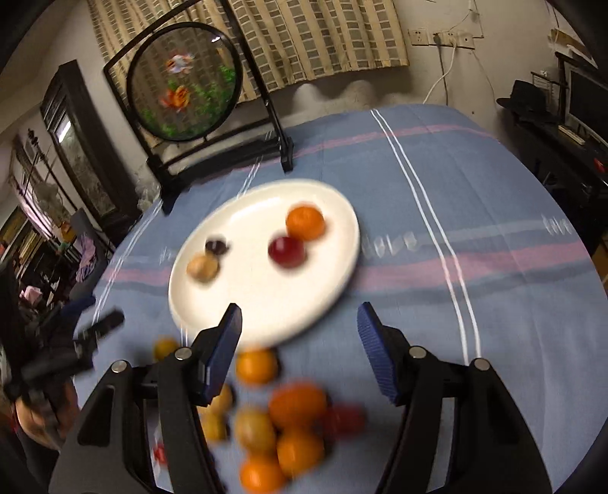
### How much distance separates the camera from the orange fruit at 305,222 (centimetres)? Reply in plain English.
The orange fruit at 305,222 sits about 27 cm away.

### Find which of the spot at 284,190 and the white plate at 266,300 lies farther from the camera. Reply in plain English.
The spot at 284,190.

### Tell me the distance from the viewpoint to the black stand at 184,82. [centimetres] Reply in plain English.
That's 36 cm.

